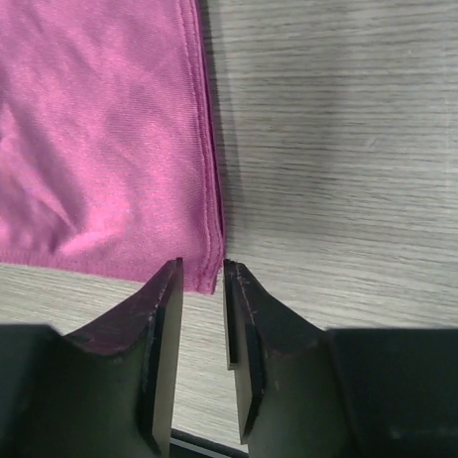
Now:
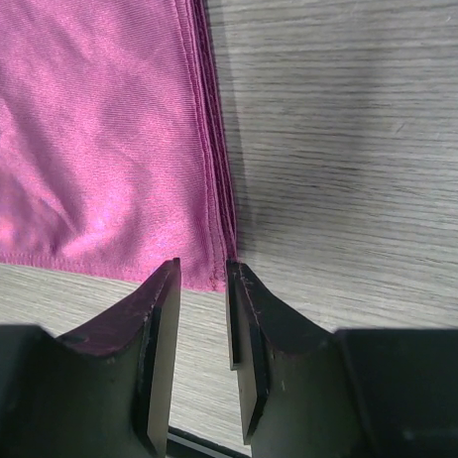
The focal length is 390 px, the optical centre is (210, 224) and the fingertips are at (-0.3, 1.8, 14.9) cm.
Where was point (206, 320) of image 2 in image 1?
[201, 321]
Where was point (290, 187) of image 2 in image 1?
[278, 196]
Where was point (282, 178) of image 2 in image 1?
[270, 188]
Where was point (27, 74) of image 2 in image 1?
[33, 81]
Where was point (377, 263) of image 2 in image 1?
[356, 262]
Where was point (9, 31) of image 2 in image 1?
[17, 40]
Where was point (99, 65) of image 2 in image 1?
[105, 75]
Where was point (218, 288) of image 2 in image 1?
[211, 289]
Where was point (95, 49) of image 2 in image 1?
[102, 60]
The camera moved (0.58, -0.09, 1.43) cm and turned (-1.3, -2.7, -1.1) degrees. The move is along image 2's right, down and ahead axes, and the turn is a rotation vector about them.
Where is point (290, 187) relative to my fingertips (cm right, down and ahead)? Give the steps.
In image 1: (278, 196)
Lens distortion: small
Corrected for the turn = (278, 196) rotated by (1.3, 2.7, 1.1) degrees = (298, 188)
Shift in x = 298 - 290 = 8 px, too small to triangulate
Depth by eye ≈ 13.9 cm
Right of the camera = (x - centre x) * depth / focal length = (290 - 210) * 13.9 / 390 = 2.9 cm
Down from the camera = (y - centre y) * depth / focal length = (187 - 224) * 13.9 / 390 = -1.3 cm
From the fingertips = (right, down, depth) - fingertips = (2.9, -1.3, 13.9) - (-0.3, 1.8, 14.9) = (3.2, -3.1, -1.0) cm
Is that point where the fingertips would close? no
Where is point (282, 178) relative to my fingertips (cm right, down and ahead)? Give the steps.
In image 1: (270, 188)
Lens distortion: small
Corrected for the turn = (270, 188) rotated by (1.3, 2.7, 1.1) degrees = (290, 180)
Shift in x = 290 - 282 = 8 px, too small to triangulate
Depth by eye ≈ 13.9 cm
Right of the camera = (x - centre x) * depth / focal length = (282 - 210) * 13.9 / 390 = 2.6 cm
Down from the camera = (y - centre y) * depth / focal length = (178 - 224) * 13.9 / 390 = -1.6 cm
From the fingertips = (right, down, depth) - fingertips = (2.6, -1.6, 13.9) - (-0.3, 1.8, 14.9) = (2.9, -3.4, -1.0) cm
Is that point where the fingertips would close? no
